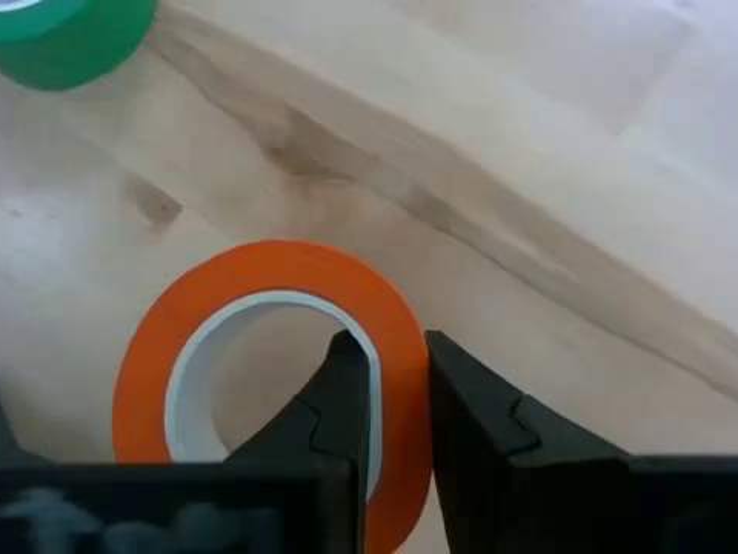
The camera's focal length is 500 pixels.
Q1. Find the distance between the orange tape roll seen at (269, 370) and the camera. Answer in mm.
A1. The orange tape roll seen at (269, 370) sits 146 millimeters from the camera.

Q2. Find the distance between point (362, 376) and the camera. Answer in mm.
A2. Point (362, 376) sits 85 millimeters from the camera.

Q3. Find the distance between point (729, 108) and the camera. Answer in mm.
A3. Point (729, 108) sits 159 millimeters from the camera.

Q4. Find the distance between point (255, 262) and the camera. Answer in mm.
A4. Point (255, 262) sits 109 millimeters from the camera.

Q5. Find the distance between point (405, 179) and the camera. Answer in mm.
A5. Point (405, 179) sits 154 millimeters from the camera.

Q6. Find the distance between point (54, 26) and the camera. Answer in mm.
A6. Point (54, 26) sits 143 millimeters from the camera.

